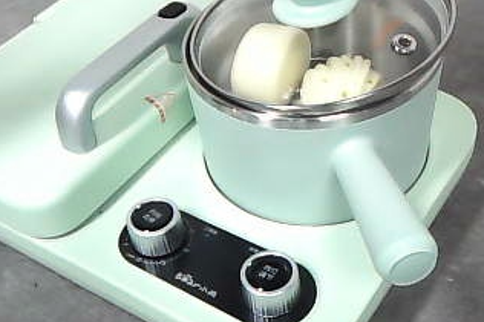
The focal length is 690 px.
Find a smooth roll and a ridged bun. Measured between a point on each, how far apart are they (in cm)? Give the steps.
Smooth roll: pixel (268, 62), depth ≈ 43.6 cm
Ridged bun: pixel (339, 80), depth ≈ 41.8 cm
Offset in the image plane ≈ 4.5 cm
Depth offset = 43.6 − 41.8 = 1.8 cm
Distance = √(offset in the image plane² + depth offset²) = √(4.5² + 1.8²) = 4.8 cm
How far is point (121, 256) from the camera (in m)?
0.424
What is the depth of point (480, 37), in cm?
63.2
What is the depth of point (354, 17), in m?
0.415
